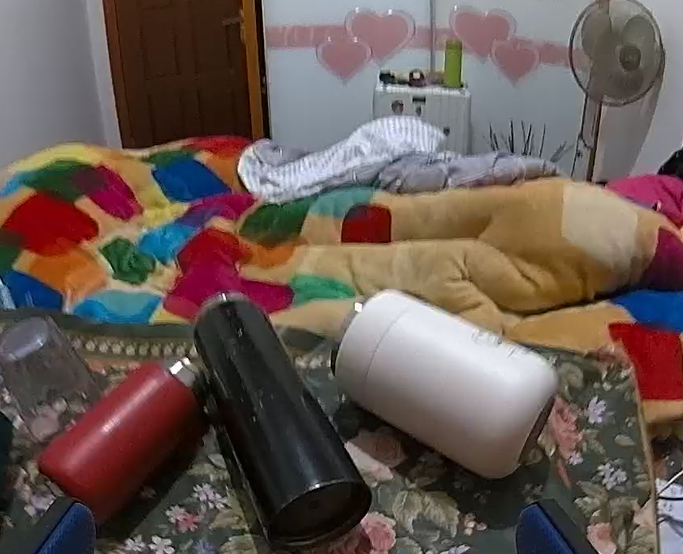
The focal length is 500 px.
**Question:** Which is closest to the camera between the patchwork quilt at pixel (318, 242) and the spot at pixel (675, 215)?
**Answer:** The patchwork quilt at pixel (318, 242), I think.

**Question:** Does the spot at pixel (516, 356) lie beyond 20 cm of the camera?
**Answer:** Yes

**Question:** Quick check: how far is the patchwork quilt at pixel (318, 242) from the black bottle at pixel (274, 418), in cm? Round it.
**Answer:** That's roughly 54 cm.

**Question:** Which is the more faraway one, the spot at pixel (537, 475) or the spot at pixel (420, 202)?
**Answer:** The spot at pixel (420, 202) is farther.

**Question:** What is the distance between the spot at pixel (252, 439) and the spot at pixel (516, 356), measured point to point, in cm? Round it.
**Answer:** approx 16 cm

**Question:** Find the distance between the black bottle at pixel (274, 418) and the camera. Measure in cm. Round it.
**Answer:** The black bottle at pixel (274, 418) sits about 27 cm away.

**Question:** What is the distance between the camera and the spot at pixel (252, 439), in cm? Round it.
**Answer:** Maybe 27 cm.

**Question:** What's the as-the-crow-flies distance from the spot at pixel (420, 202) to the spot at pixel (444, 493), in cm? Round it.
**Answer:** The distance is about 55 cm.

